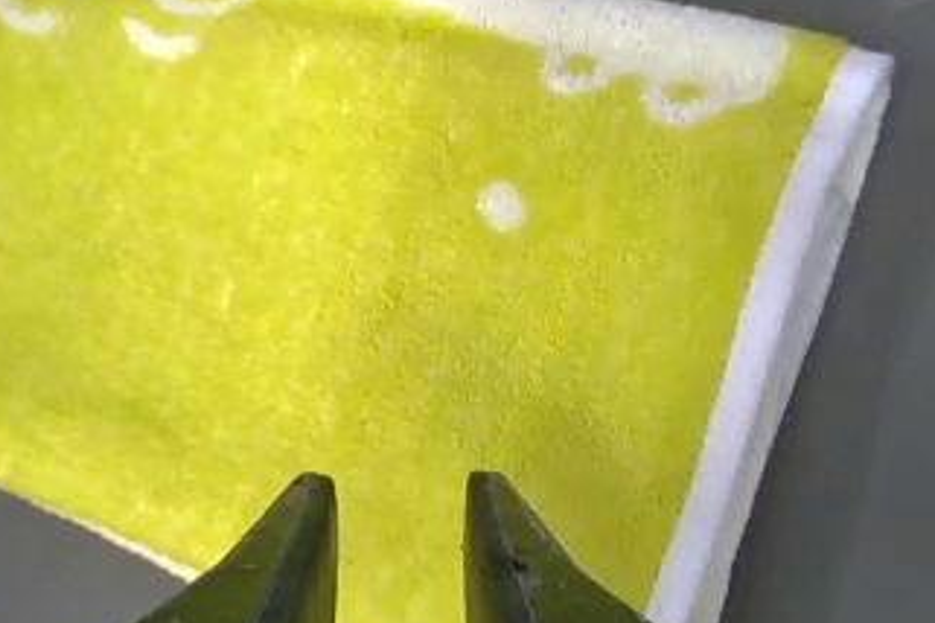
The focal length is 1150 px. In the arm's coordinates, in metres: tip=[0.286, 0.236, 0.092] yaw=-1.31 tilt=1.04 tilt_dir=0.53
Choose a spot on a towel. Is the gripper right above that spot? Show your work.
Towel: pixel (147, 216)
Spot straight below the gripper: (566, 487)
Error right in the picture ≈ -0.083 m
Error up in the picture ≈ 0.054 m
Picture right, in the arm's axes = (cos(yaw), sin(yaw)) = (cos(-1.31), sin(-1.31)) = (0.258, -0.966)
Picture up, in the arm's axes = (-sin(yaw), cos(yaw)) = (0.966, 0.258)
Move = error right × picture right + error up × picture up = -0.083 × (0.258, -0.966) + 0.054 × (0.966, 0.258) = (0.031, 0.094) m
Goal = tip + move = (0.286, 0.236) + (0.031, 0.094) = (0.317, 0.330) m
Length of the move = √(0.031² + 0.094²) = 0.099 m
Lined up (within 0.02 m)? 0.099 ≥ 0.02, so no
